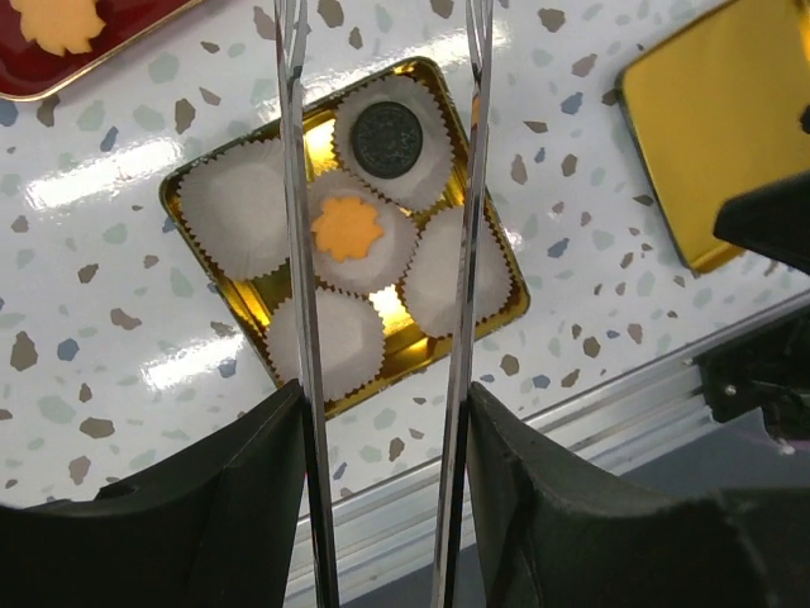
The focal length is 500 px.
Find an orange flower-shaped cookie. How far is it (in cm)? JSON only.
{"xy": [347, 228], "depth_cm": 31.5}
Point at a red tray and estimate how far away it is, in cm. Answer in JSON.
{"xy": [32, 72], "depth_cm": 27.4}
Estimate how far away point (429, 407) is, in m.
0.38
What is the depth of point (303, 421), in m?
0.13
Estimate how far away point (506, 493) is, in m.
0.09
